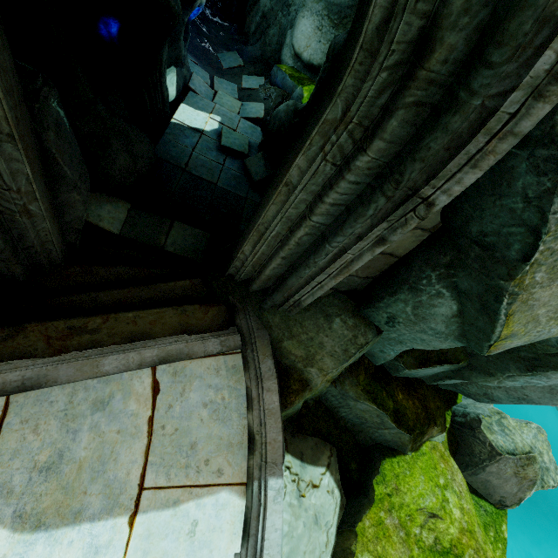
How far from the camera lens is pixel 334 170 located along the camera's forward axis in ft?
8.78

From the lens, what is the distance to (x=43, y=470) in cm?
287

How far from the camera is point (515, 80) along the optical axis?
1564mm

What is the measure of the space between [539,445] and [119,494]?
9.19 m

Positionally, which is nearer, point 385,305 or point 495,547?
point 385,305

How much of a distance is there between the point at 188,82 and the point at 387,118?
27.2 ft

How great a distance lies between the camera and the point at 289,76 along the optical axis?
862 centimetres

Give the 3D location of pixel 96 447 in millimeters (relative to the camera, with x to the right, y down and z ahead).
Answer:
(-2043, 1887, 3121)

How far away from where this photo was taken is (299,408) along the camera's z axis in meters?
4.83

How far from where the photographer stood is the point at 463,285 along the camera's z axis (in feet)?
8.60

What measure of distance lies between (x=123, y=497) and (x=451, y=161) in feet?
14.7

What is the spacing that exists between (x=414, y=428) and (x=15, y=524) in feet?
17.5

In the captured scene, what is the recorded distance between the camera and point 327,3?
27.9 feet

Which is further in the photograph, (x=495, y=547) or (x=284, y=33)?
(x=284, y=33)

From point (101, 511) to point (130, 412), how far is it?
3.07ft

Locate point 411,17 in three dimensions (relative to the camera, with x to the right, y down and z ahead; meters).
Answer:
(0.81, -1.58, 1.69)

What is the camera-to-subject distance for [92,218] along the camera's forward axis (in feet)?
16.2

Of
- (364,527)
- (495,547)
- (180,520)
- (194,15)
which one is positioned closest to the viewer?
(180,520)

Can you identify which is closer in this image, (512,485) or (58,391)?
(58,391)

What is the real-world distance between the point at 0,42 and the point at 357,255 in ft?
10.9

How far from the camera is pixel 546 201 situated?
1.77 m

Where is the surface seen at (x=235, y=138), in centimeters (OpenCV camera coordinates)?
(-122, -399, 791)

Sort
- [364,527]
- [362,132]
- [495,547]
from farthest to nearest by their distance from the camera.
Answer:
[495,547] > [364,527] > [362,132]
